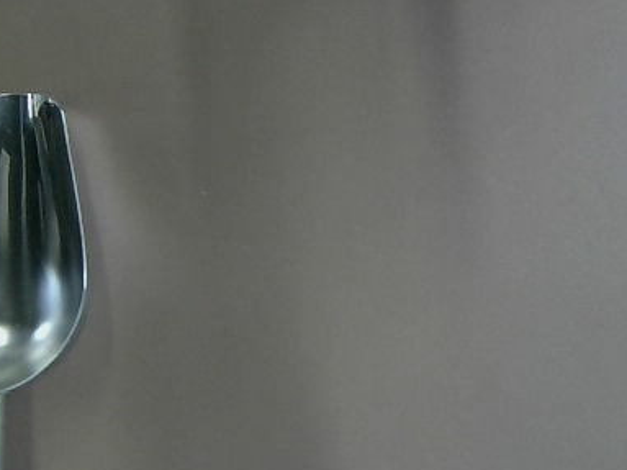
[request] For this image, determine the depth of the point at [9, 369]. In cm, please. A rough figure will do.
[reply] 37 cm.
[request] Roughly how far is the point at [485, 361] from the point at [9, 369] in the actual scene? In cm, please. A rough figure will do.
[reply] 23 cm.
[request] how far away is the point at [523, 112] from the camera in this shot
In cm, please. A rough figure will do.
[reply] 37 cm.
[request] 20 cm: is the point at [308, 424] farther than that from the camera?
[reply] Yep.
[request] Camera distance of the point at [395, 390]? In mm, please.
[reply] 383 mm.
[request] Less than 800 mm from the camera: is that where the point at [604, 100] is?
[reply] Yep.
